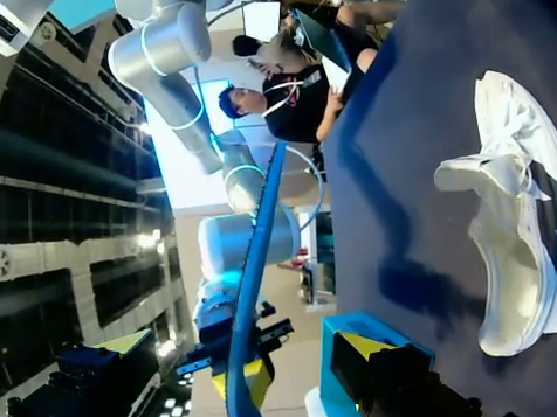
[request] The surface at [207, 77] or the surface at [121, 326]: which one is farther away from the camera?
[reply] the surface at [121, 326]
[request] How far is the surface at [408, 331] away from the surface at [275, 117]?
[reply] approx. 1.35 m
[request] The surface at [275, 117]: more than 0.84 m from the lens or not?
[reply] yep
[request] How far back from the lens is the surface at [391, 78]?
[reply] approx. 0.45 m
